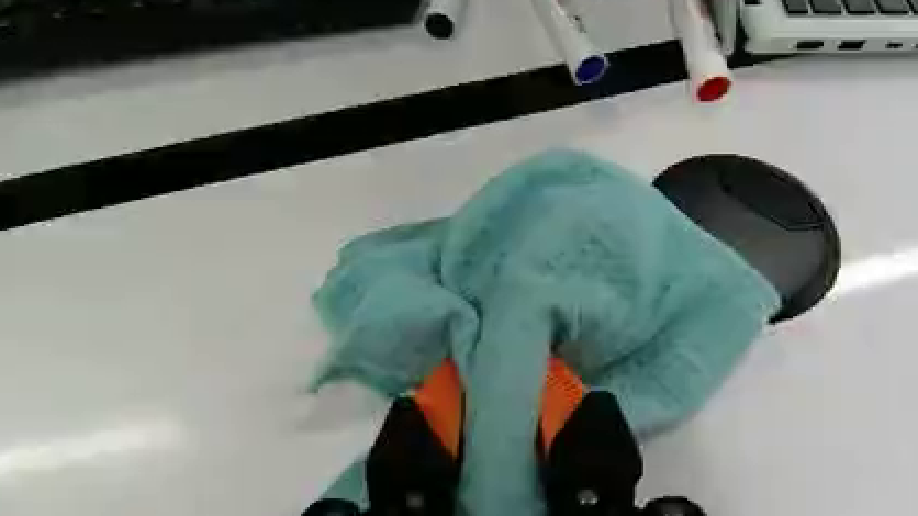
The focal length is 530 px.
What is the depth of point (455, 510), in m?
0.133
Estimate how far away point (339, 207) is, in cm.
25.4
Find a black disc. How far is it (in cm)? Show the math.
Location: (747, 203)
Edge pixels: (705, 156), (825, 293)
Span in the image = √((825 − 705)² + (293 − 156)²) = 182 px
Real span ≈ 8.3 cm
Depth = focal length × real span ÷ span in the image = 530 × 8.3 ÷ 182 = 24.2 cm
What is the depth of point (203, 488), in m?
0.199
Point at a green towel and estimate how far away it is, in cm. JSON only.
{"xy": [587, 220], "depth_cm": 17.5}
